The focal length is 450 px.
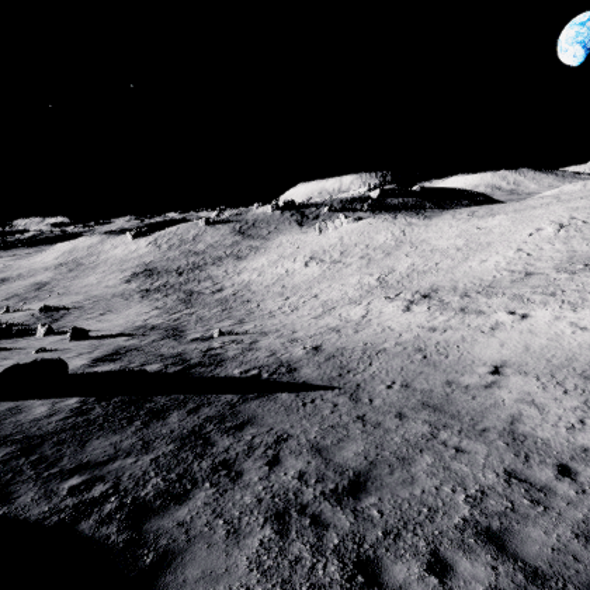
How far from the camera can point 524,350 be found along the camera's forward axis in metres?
17.0

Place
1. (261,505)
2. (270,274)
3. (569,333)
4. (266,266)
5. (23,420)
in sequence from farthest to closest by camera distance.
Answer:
(266,266)
(270,274)
(569,333)
(23,420)
(261,505)

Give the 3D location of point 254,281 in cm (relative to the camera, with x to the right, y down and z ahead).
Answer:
(-530, -176, 5859)

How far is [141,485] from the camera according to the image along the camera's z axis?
8.92 metres

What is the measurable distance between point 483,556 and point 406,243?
5164 cm

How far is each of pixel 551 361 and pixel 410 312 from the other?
12792 millimetres

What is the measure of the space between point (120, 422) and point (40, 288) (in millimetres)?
77652

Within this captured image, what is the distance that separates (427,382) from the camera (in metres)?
14.9

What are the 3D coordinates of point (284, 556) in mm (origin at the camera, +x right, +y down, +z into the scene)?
(-166, 3881, 6805)

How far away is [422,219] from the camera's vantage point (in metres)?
67.1

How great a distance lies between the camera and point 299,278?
2119 inches

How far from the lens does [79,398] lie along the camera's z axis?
577 inches

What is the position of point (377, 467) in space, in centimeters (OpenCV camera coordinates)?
(170, 358, 955)

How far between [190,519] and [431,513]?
4.13 m

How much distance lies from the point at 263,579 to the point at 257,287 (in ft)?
158

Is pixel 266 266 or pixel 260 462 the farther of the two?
pixel 266 266

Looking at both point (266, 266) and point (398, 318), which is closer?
point (398, 318)

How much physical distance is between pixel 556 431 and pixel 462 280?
25.8 m

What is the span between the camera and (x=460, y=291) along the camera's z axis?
3144cm

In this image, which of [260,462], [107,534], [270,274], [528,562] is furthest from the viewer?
[270,274]

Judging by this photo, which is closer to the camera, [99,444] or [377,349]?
[99,444]

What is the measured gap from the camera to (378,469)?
943cm

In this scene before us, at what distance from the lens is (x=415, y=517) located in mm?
7757
